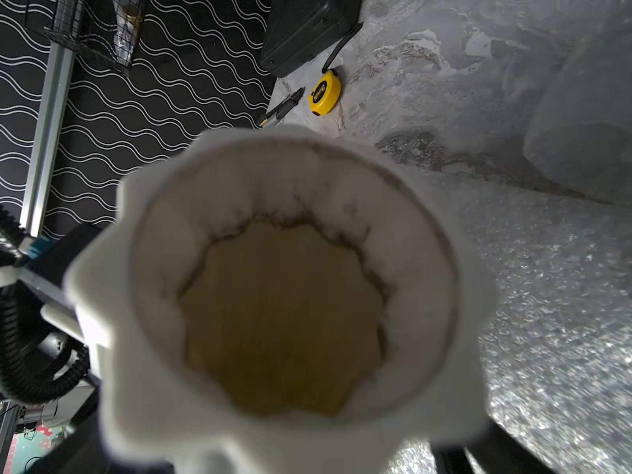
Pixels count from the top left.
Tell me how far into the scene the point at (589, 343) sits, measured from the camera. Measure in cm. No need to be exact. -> The point at (589, 343) sits about 19 cm away.
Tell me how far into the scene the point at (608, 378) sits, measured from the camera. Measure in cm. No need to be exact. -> The point at (608, 378) sits about 18 cm away.
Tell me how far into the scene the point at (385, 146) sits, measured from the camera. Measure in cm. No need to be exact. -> The point at (385, 146) sits about 34 cm away.
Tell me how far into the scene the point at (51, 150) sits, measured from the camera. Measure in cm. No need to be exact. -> The point at (51, 150) sits about 47 cm away.
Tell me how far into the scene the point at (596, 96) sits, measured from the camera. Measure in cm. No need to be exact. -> The point at (596, 96) sits about 14 cm away.
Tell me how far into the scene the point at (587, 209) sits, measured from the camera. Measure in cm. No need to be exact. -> The point at (587, 209) sits about 20 cm away.
